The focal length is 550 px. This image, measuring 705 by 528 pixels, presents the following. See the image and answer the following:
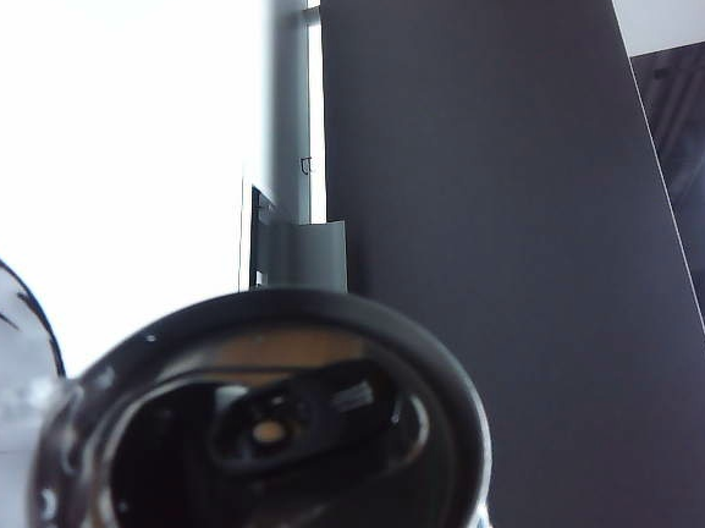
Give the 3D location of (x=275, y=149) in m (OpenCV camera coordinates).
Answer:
(-0.075, -0.111, 0.535)

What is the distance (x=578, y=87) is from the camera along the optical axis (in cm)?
53.5

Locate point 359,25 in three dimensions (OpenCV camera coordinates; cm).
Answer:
(0.9, -27.8, 64.4)

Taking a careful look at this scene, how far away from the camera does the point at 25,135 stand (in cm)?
24.5

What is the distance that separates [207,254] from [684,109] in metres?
6.289

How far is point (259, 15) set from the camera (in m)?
0.545

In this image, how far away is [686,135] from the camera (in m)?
5.591

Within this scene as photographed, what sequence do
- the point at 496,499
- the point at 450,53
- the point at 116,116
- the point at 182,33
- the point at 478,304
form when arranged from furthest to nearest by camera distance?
the point at 450,53 → the point at 478,304 → the point at 496,499 → the point at 182,33 → the point at 116,116

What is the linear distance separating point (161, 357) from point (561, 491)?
17.02 inches

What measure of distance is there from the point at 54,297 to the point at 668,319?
0.435 meters

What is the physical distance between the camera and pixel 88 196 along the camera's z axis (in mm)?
280

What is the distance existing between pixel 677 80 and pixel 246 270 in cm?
605.2

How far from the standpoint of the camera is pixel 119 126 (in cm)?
31.0

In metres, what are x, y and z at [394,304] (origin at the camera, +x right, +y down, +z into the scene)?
(0.039, 0.038, 0.519)

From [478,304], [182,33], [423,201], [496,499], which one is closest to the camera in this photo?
[182,33]

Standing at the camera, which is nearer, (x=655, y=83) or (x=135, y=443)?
(x=135, y=443)

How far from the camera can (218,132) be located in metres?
0.426

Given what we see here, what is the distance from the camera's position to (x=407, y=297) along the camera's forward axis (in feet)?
1.699

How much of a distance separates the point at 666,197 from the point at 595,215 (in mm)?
58

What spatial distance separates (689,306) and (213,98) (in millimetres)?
408

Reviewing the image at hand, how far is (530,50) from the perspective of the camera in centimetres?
56.3

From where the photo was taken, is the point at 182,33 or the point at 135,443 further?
the point at 182,33
